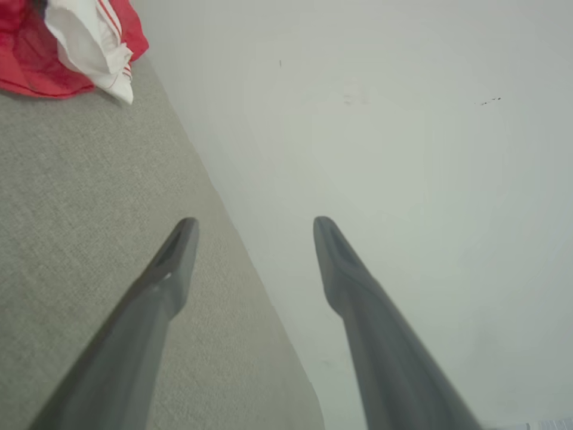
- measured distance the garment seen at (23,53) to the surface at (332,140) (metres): 0.504
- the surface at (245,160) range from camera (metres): 0.609
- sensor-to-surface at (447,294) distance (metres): 0.788
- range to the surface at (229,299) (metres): 0.356
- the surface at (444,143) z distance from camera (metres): 0.600
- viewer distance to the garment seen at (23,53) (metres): 0.164
